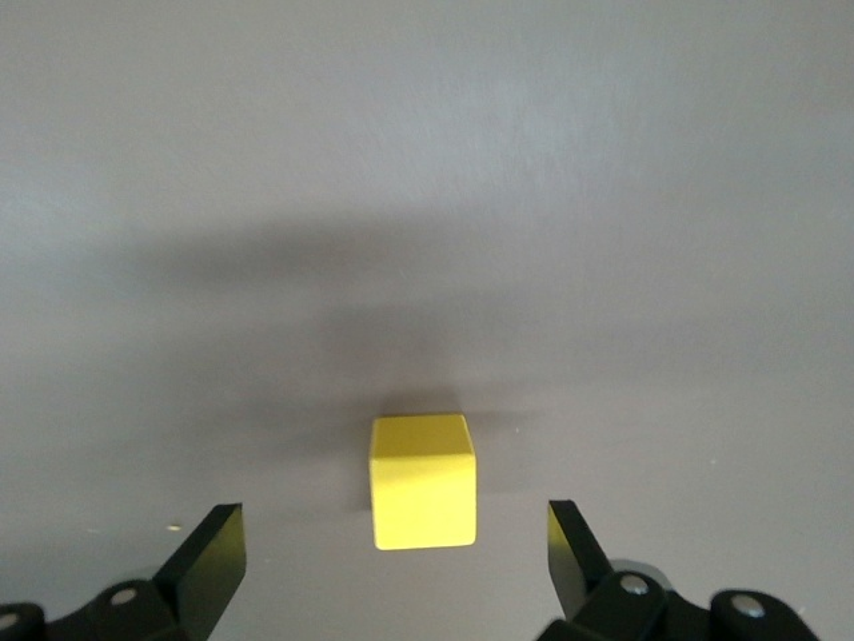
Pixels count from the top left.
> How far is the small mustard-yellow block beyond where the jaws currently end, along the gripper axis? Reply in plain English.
7.9 centimetres in the pointing direction.
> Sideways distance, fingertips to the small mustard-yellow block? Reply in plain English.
0.8 centimetres to the right or so.
